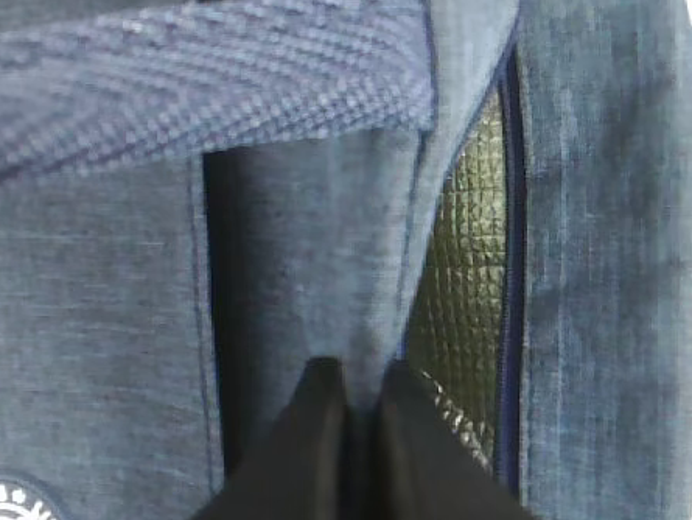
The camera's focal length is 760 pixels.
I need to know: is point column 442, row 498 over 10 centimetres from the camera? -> No
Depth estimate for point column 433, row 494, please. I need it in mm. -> 83 millimetres
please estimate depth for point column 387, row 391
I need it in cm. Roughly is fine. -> 11 centimetres
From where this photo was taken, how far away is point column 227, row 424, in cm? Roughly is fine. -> 13 centimetres
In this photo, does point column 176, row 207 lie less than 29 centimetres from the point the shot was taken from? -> Yes
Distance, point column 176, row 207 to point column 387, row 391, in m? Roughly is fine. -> 0.04 metres
